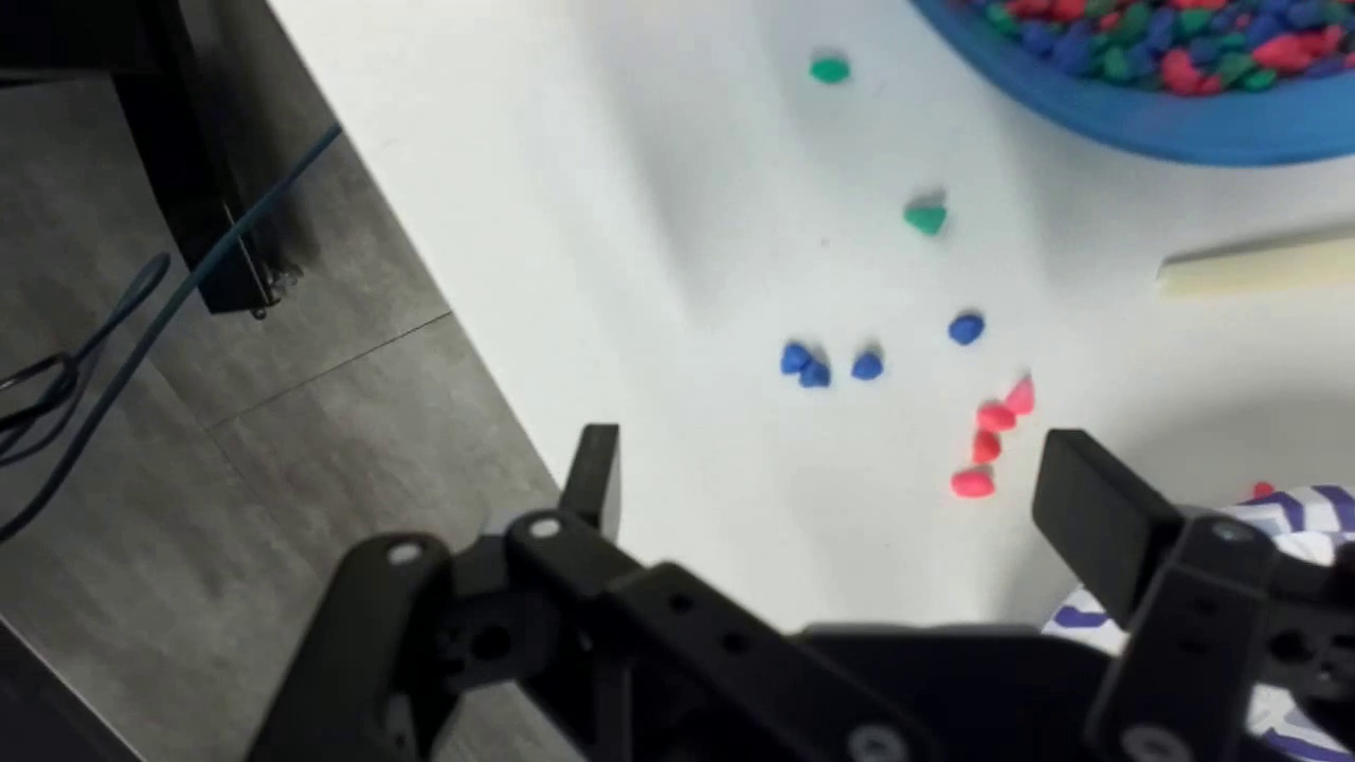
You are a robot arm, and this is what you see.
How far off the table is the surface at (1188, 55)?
Its height is 47 millimetres.
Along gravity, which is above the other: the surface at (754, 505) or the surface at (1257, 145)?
It's the surface at (1257, 145).
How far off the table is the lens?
The camera is at 198 millimetres.
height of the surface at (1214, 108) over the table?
It's 52 millimetres up.
